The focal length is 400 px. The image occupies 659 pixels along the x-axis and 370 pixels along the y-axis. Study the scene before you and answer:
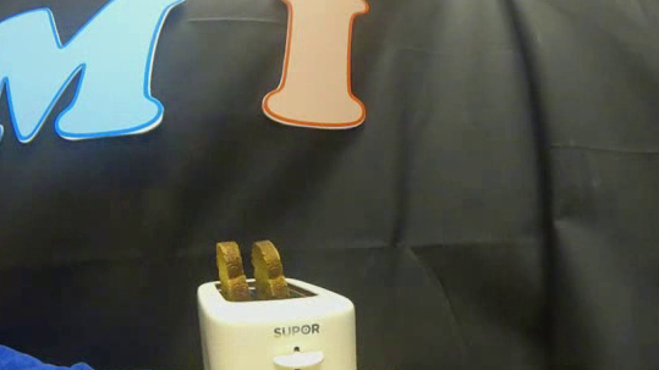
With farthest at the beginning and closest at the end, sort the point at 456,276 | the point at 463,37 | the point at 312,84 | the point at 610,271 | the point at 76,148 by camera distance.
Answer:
1. the point at 463,37
2. the point at 312,84
3. the point at 456,276
4. the point at 76,148
5. the point at 610,271

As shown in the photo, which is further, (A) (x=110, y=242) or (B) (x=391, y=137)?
(B) (x=391, y=137)

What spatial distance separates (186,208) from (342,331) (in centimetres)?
29.7

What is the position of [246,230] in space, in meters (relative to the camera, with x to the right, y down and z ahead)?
(-0.110, 0.065, 0.507)

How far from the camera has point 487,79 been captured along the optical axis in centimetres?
59.1

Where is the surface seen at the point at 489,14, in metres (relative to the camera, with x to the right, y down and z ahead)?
(0.282, -0.388, 0.634)

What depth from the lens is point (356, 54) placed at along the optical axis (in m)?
0.61

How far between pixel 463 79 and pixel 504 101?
0.08 m

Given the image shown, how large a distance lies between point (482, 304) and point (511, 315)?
0.155ft

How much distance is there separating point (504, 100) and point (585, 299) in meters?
0.36

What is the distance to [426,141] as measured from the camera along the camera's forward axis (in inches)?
23.72

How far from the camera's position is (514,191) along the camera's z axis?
1.697 ft

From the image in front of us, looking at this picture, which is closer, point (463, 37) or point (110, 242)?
point (110, 242)

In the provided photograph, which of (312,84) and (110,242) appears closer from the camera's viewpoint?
(110,242)

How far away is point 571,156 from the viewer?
18.57 inches

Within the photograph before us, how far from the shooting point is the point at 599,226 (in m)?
0.42

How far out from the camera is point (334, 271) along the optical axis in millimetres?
536

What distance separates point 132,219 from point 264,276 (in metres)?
0.22

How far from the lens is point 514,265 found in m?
0.49

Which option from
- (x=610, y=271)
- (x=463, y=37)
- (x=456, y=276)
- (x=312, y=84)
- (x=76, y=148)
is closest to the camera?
(x=610, y=271)

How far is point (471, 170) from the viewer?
21.93 inches

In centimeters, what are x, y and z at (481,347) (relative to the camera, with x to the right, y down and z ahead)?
(22.3, 25.7, 48.8)

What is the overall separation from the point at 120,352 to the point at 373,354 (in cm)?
37.0
